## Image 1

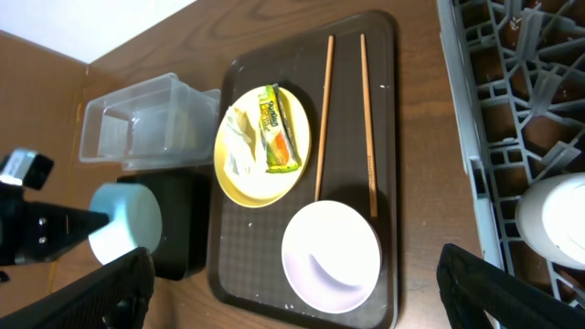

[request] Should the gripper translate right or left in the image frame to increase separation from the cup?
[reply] left
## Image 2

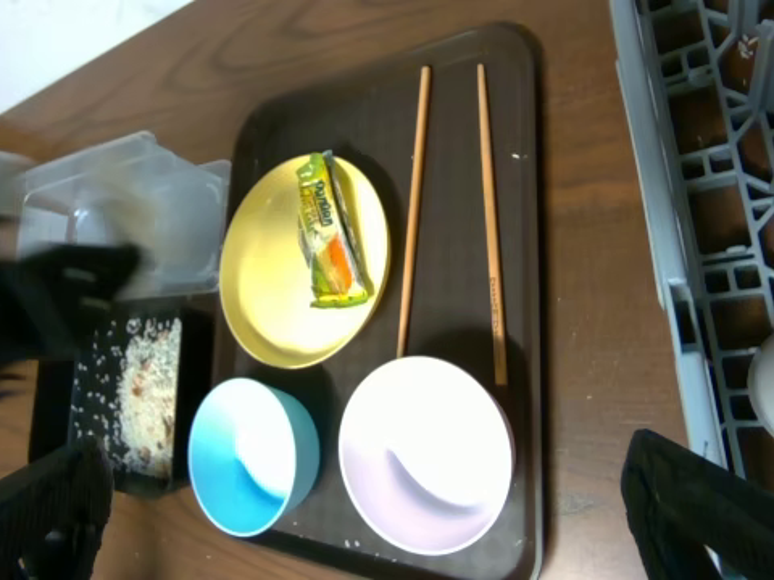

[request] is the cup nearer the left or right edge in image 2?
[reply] left
